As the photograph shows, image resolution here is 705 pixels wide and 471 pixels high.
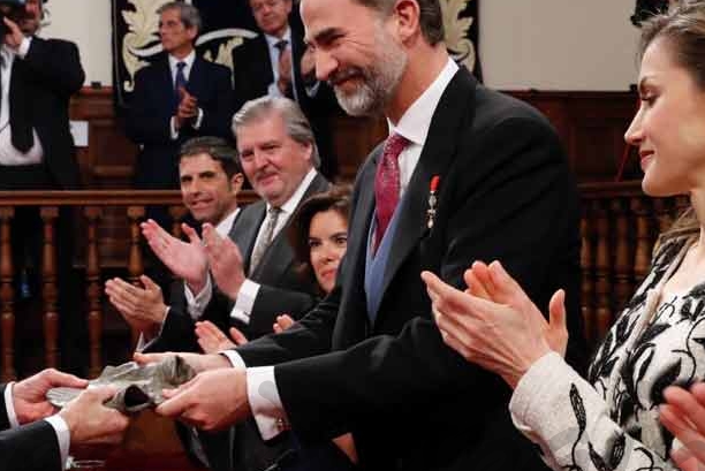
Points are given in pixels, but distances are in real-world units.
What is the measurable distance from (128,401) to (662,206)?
3.79 metres

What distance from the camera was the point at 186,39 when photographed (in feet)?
21.1

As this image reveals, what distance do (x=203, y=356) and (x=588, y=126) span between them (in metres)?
6.32

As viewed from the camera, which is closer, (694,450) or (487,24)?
(694,450)

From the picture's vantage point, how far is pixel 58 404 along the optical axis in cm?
230

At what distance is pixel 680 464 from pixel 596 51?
25.3 ft

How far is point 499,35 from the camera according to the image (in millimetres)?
8710

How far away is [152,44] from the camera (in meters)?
7.97

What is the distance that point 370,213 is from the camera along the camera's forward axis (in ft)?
8.41

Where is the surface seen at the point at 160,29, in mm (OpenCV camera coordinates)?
(-948, -1019, 6553)

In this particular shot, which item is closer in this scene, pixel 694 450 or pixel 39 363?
pixel 694 450

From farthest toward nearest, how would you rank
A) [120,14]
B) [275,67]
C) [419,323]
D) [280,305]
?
[120,14] > [275,67] > [280,305] > [419,323]

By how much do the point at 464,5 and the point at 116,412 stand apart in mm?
6868

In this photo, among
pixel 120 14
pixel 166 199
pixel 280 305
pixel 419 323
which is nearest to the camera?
pixel 419 323

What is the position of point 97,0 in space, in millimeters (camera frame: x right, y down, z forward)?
(-1542, -1420, 7996)

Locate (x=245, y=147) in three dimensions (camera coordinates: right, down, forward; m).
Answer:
(-0.36, -0.29, 4.45)

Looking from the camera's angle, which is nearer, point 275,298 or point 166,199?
point 275,298

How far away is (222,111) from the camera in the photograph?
6331 mm

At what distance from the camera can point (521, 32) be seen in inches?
344

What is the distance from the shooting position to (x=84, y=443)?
203 cm

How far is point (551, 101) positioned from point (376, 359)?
657 centimetres

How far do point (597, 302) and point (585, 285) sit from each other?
224 mm

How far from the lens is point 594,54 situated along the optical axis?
8.87m
